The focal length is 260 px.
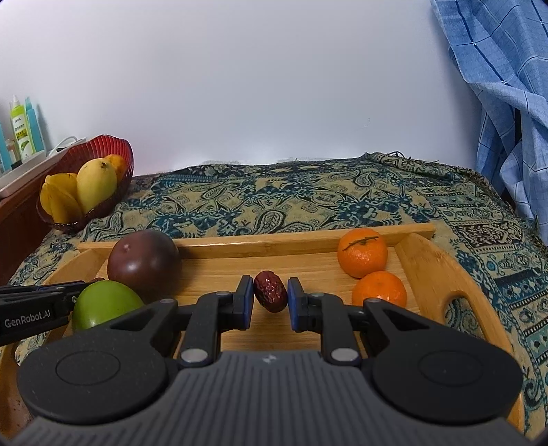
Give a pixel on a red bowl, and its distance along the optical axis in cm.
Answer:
(100, 150), 42.6 cm

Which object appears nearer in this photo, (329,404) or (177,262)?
(329,404)

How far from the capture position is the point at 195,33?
1.329ft

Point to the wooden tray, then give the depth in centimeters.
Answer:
[422, 262], 17.7 centimeters

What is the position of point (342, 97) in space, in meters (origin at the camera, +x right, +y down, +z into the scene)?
(0.140, -0.255, 0.467)

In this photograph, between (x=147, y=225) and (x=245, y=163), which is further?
(x=245, y=163)

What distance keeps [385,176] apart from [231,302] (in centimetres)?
34.8

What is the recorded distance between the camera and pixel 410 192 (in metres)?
0.320

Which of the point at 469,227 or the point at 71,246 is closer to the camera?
the point at 469,227

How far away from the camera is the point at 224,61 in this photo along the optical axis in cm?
43.9

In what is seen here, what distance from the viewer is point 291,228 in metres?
0.272

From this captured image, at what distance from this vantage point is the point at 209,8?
37.4cm

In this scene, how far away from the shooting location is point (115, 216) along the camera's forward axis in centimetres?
31.6

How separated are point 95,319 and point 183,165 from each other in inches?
19.60

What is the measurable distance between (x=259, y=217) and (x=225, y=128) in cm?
30.8

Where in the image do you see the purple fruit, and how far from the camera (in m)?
(144, 263), 0.174 m

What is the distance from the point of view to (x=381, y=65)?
42.2 cm

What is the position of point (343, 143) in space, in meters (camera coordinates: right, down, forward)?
(0.149, -0.168, 0.518)

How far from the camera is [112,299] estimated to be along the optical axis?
128 mm

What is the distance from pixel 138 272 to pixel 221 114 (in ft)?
1.388
